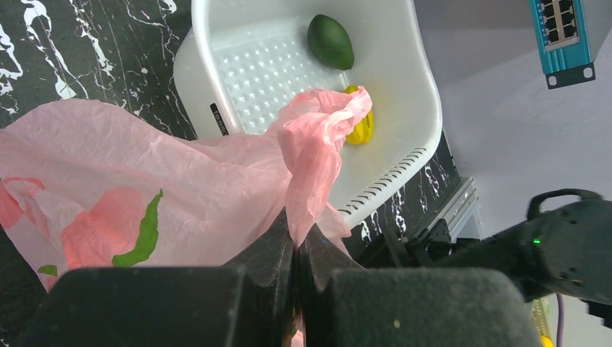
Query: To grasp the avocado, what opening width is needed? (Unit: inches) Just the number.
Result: 2.3
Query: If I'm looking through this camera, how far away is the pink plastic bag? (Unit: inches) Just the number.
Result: 8.1
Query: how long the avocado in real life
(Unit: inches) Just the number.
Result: 3.8
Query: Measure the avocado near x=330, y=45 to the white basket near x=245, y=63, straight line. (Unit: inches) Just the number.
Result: 5.4
